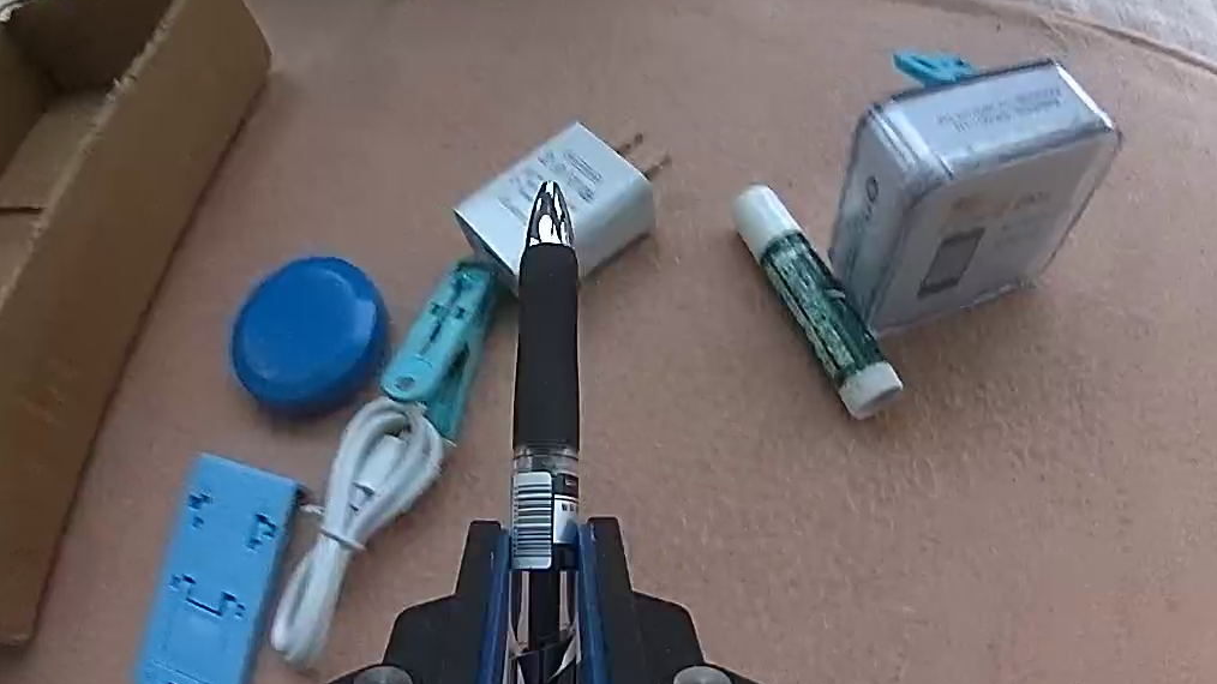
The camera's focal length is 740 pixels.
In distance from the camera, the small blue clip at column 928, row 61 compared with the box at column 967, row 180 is farther.
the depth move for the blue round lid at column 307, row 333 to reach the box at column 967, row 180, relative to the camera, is closer
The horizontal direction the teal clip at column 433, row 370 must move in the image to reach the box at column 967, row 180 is right.
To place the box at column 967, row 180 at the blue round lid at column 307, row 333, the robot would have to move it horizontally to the left in the image.
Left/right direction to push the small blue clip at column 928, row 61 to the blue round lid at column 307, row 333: left.
